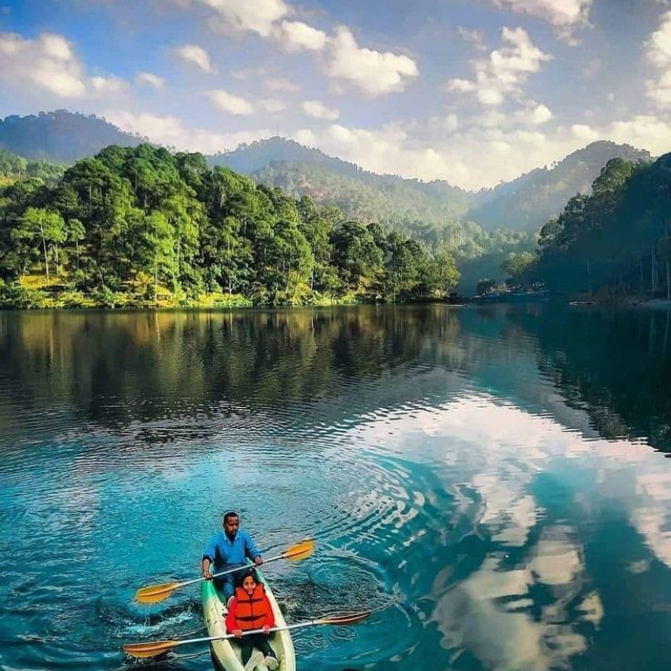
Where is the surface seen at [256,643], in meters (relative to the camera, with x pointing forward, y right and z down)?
(8.79, -1.18, 4.59)

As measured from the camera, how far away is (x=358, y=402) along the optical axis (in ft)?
94.0

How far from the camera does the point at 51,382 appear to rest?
32562 mm

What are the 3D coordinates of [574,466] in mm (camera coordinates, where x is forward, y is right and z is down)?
(19219, 7780, 4281)

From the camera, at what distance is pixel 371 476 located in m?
18.2

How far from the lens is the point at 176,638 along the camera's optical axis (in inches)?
392

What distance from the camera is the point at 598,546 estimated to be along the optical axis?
13.5m

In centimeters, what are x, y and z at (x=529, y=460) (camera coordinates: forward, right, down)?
(1998, 655, 422)

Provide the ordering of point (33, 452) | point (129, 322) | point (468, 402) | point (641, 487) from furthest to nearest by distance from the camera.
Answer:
point (129, 322) → point (468, 402) → point (33, 452) → point (641, 487)

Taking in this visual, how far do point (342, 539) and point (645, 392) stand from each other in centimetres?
2311

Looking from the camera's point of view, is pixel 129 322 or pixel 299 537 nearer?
pixel 299 537

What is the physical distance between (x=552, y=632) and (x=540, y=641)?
368 millimetres

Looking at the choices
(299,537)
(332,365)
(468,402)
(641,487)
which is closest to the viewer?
(299,537)

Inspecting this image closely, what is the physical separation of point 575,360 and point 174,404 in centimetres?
2916

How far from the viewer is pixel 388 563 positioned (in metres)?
12.7

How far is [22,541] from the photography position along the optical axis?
1372cm

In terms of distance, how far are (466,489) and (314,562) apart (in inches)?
248

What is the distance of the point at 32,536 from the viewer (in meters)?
14.0

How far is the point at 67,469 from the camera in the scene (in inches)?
730

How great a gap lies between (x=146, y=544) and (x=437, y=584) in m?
6.61

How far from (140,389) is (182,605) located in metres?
21.8

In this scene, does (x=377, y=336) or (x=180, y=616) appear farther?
(x=377, y=336)

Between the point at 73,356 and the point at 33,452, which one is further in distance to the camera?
the point at 73,356
